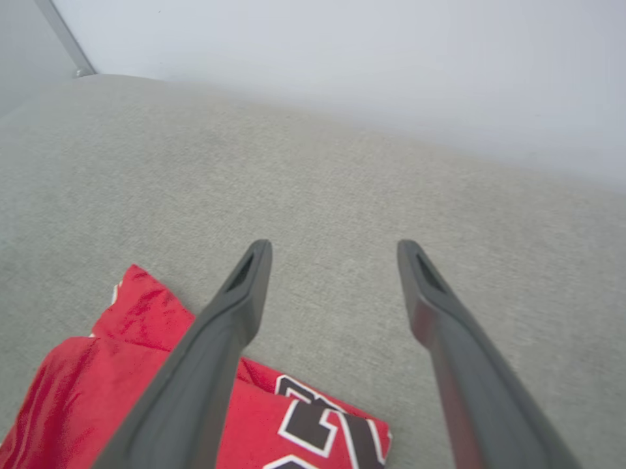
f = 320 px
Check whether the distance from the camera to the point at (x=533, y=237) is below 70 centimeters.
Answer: yes
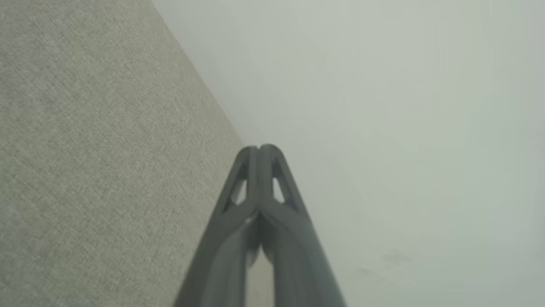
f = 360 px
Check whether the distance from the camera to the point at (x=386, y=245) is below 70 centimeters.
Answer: no
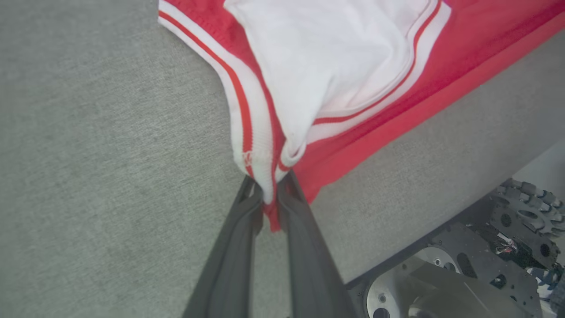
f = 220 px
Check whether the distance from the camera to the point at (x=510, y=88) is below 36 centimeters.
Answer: yes
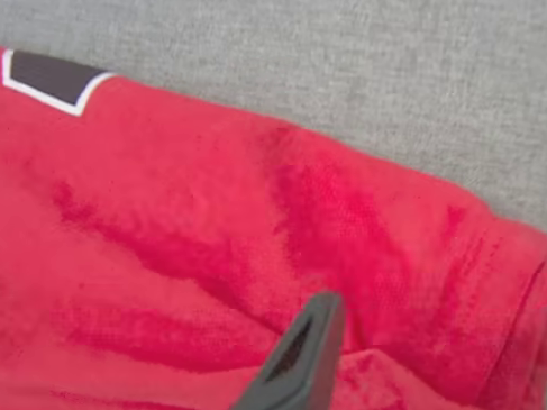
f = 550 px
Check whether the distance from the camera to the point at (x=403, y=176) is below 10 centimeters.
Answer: no
